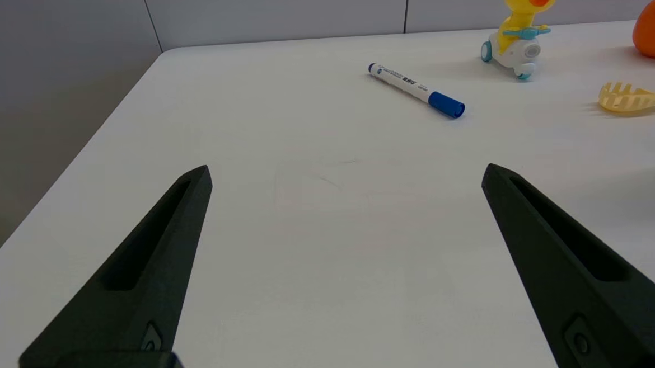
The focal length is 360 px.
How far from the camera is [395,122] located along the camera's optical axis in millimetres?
383

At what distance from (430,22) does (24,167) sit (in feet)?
2.797

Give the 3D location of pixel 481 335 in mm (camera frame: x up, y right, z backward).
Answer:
(-86, 87, -203)

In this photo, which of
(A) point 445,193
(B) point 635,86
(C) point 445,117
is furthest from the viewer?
(B) point 635,86

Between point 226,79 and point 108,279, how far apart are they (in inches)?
17.92

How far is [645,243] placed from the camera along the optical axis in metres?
0.246

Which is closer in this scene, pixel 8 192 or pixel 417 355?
pixel 417 355

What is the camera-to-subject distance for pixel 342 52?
1.789ft

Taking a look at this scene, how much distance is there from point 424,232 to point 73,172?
1.091ft

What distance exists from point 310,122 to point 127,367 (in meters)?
0.350

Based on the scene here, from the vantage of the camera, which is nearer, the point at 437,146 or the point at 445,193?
the point at 445,193

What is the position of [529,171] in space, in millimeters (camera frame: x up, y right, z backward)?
(10, 174, -310)

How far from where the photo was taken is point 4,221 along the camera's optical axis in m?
0.851

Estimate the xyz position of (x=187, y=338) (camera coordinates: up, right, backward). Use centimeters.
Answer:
(-9.2, -8.3, -21.1)

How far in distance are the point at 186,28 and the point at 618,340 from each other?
65.3cm

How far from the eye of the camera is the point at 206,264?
252 millimetres

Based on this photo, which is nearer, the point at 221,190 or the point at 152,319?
the point at 152,319

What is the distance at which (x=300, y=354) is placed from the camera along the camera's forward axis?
0.200 meters

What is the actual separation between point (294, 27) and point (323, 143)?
317 millimetres

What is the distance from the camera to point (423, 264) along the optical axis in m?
0.242

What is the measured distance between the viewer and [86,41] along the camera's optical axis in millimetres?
591

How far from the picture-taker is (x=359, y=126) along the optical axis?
15.01 inches

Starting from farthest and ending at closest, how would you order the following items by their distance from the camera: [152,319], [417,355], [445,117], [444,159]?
[445,117] → [444,159] → [417,355] → [152,319]
